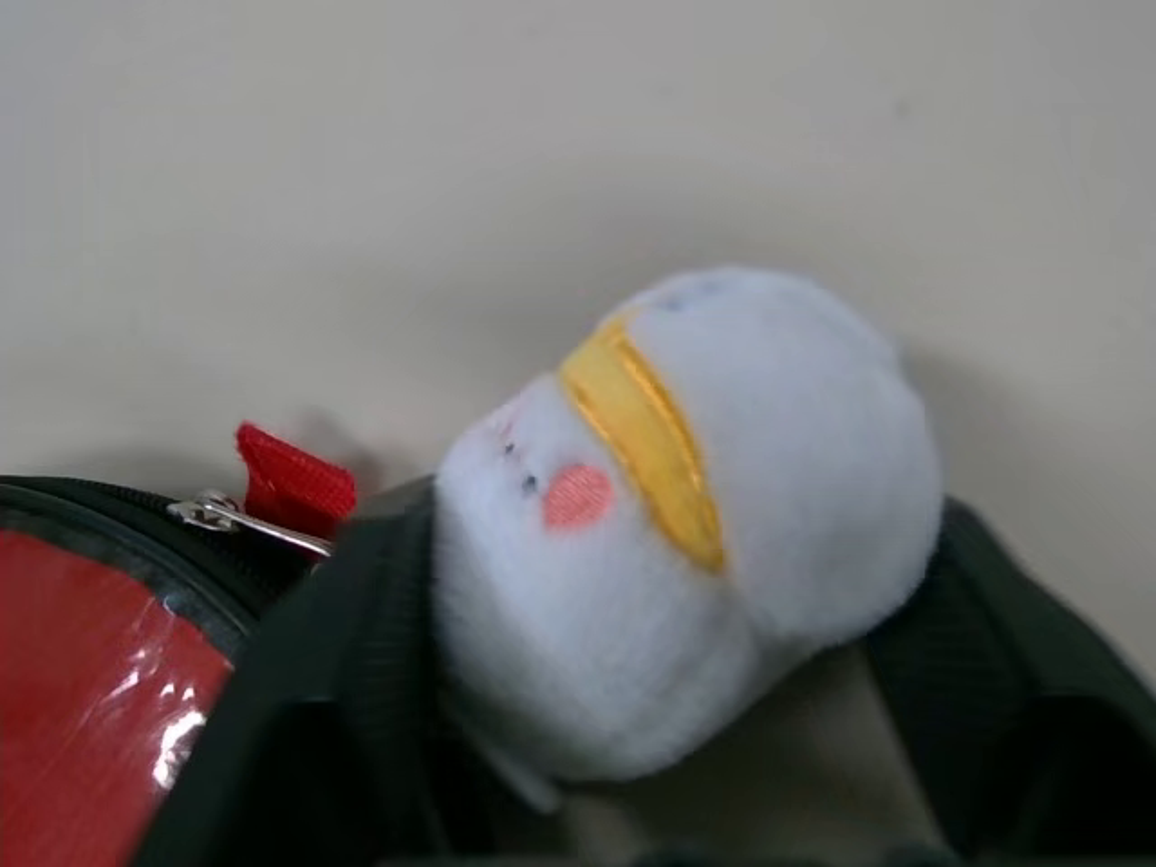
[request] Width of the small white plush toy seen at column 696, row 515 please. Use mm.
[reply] 41
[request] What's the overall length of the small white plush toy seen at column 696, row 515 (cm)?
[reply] 6.0
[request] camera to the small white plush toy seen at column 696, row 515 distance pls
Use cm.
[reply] 6.8
